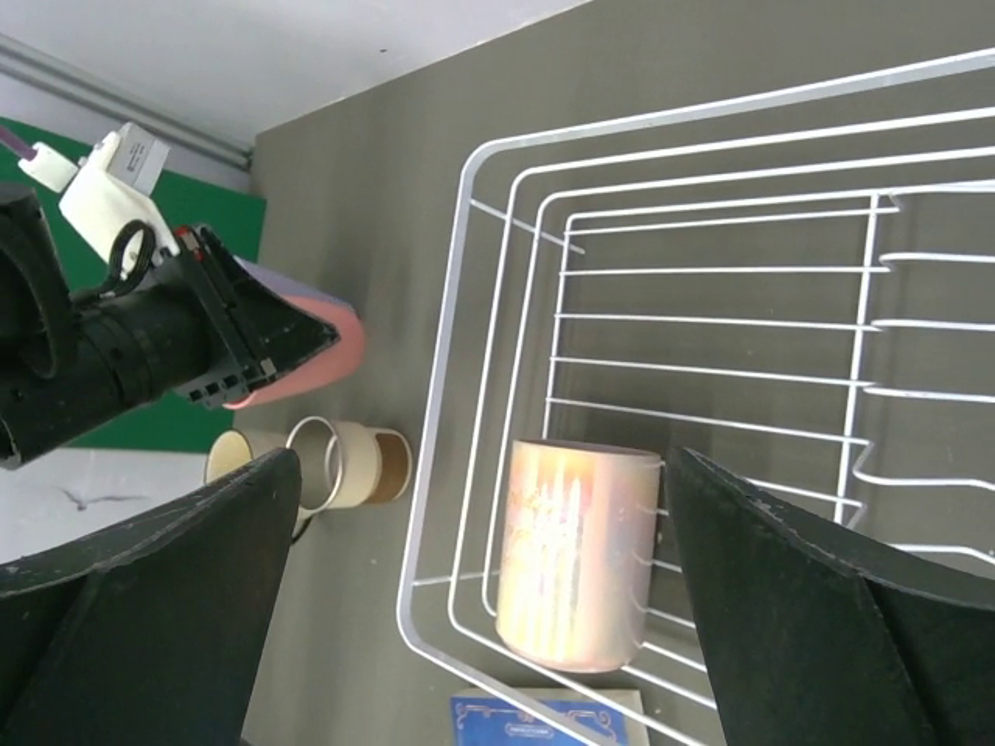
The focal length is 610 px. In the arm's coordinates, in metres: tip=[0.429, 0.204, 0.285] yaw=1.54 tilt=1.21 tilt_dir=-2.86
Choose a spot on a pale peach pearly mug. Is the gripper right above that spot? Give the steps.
Pale peach pearly mug: pixel (582, 498)
Spot straight below the gripper: (766, 494)
Error right in the image ≈ -0.066 m
Error up in the image ≈ -0.003 m
Image right, in the arm's axes = (cos(yaw), sin(yaw)) = (cos(1.54), sin(1.54)) = (0.031, 1.000)
Image up, in the arm's axes = (-sin(yaw), cos(yaw)) = (-1.000, 0.031)
Move = error right × image right + error up × image up = -0.066 × (0.031, 1.000) + (-0.003) × (-1.000, 0.031) = (0.001, -0.066) m
Target = tip + move = (0.429, 0.204) + (0.001, -0.066) = (0.430, 0.138) m
Distance to move = √(0.001² + (-0.066)²) = 0.066 m
Lined up (within 0.02 m)? 0.066 ≥ 0.02, so no
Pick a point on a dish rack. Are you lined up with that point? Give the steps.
Dish rack: pixel (827, 244)
Spot straight below the gripper: (766, 494)
Error right in the image ≈ 0.049 m
Error up in the image ≈ 0.141 m
Image right, in the arm's axes = (cos(yaw), sin(yaw)) = (cos(1.54), sin(1.54)) = (0.031, 1.000)
Image up, in the arm's axes = (-sin(yaw), cos(yaw)) = (-1.000, 0.031)
Move = error right × image right + error up × image up = 0.049 × (0.031, 1.000) + 0.141 × (-1.000, 0.031) = (-0.139, 0.053) m
Target = tip + move = (0.429, 0.204) + (-0.139, 0.053) = (0.290, 0.257) m
Distance to move = √((-0.139)² + 0.053²) = 0.149 m
Lined up (within 0.02 m)? 0.149 ≥ 0.02, so no
